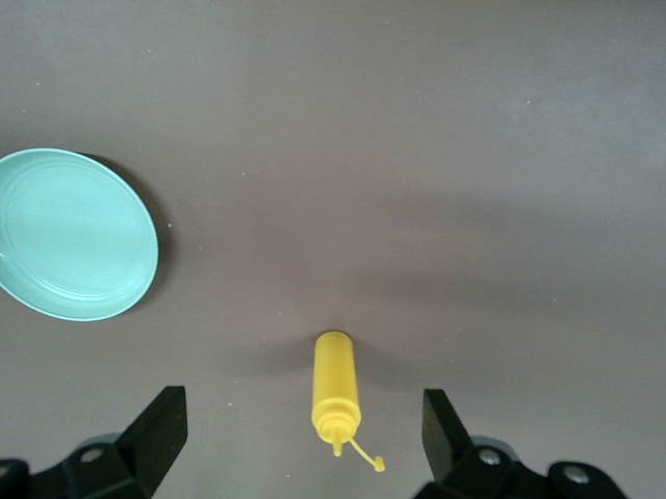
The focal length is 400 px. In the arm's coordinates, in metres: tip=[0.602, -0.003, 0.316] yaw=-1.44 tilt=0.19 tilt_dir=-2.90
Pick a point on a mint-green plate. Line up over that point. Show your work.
Mint-green plate: at (77, 231)
Spot straight below the gripper: (316, 221)
Offset right in the image ≈ -0.275 m
Offset up in the image ≈ -0.005 m
Image right, in the arm's axes = (cos(yaw), sin(yaw)) = (cos(-1.44), sin(-1.44)) = (0.130, -0.991)
Image up, in the arm's axes = (-sin(yaw), cos(yaw)) = (0.991, 0.130)
Move = offset right × image right + offset up × image up = -0.275 × (0.130, -0.991) + (-0.005) × (0.991, 0.130) = (-0.041, 0.272) m
Target = tip + move = (0.602, -0.003) + (-0.041, 0.272) = (0.561, 0.269) m
Distance to move = √((-0.041)² + 0.272²) = 0.275 m
Already lined up (within 0.02 m)? 0.275 ≥ 0.02, so no
